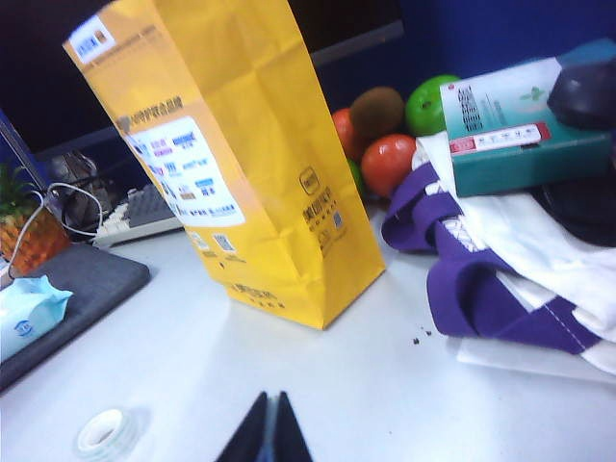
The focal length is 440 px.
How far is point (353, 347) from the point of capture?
344mm

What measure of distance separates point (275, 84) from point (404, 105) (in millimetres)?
245

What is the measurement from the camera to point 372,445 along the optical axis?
26.8cm

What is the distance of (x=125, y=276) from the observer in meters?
0.570

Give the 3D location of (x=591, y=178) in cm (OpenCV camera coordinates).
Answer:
(20.5, -3.8, 32.5)

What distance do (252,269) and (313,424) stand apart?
0.130 meters

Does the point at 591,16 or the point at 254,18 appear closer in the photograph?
the point at 254,18

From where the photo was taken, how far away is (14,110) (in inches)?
26.78

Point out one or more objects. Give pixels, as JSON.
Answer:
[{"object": "transparent tape", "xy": [104, 434]}]

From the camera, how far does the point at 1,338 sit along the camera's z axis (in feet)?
1.558

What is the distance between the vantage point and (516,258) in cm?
29.5

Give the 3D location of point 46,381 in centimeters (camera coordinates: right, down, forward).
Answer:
(-28.2, 16.1, 46.5)

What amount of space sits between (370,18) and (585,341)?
0.412 metres

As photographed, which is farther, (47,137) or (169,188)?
(47,137)

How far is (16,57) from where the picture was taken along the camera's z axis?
0.630 meters

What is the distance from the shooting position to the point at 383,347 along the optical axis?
1.092 feet

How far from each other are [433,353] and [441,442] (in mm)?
67

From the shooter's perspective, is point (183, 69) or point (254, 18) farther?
point (254, 18)
